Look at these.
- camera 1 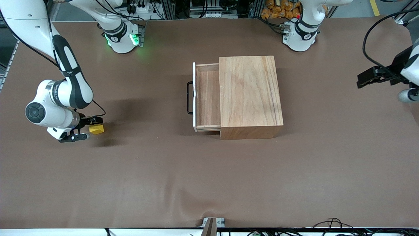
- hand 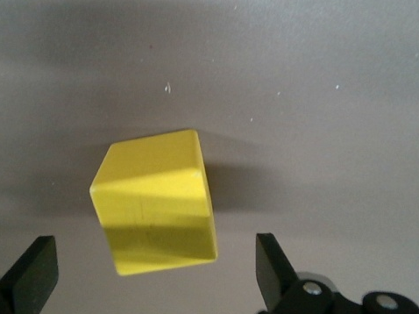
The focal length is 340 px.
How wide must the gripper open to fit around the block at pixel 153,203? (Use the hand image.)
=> 4.9 centimeters.
